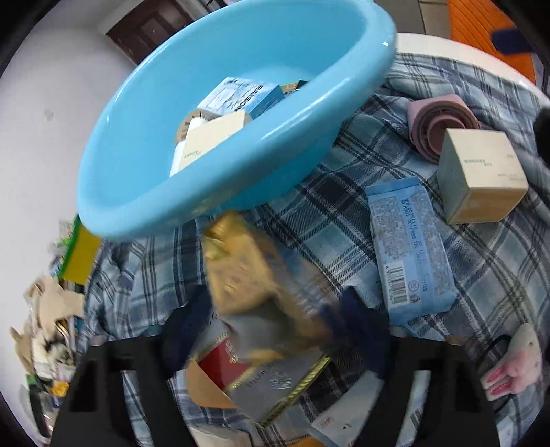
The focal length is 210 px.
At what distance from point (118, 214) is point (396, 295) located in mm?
142

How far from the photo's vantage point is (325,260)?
141 mm

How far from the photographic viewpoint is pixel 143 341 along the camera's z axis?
0.060 meters

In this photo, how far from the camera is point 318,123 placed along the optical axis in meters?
0.058

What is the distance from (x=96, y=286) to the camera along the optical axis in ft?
0.795

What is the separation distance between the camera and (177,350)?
6.4 centimetres

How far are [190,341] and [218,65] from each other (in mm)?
314

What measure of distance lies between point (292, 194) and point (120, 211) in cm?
12.9

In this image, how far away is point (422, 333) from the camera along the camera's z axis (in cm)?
9.0

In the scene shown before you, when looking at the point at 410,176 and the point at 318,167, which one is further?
the point at 318,167

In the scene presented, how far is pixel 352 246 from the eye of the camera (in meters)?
0.135

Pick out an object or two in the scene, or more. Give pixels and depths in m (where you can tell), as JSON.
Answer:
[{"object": "beige box", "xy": [481, 171]}, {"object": "pink roll", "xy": [440, 120], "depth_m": 0.096}, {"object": "pale blue tissue pack", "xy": [408, 251], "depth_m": 0.097}, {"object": "light blue basin", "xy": [240, 178], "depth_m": 0.063}]

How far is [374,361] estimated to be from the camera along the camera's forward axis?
6.2 cm

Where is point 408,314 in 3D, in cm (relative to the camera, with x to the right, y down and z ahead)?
(7.0, 4.3, 8.8)

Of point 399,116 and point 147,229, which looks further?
point 399,116

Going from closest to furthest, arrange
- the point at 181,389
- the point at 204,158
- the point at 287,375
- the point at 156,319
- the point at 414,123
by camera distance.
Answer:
the point at 204,158 → the point at 287,375 → the point at 414,123 → the point at 181,389 → the point at 156,319

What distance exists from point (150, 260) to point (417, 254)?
233 millimetres

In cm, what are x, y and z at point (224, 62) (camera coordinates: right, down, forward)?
(-7.0, -23.4, 21.4)
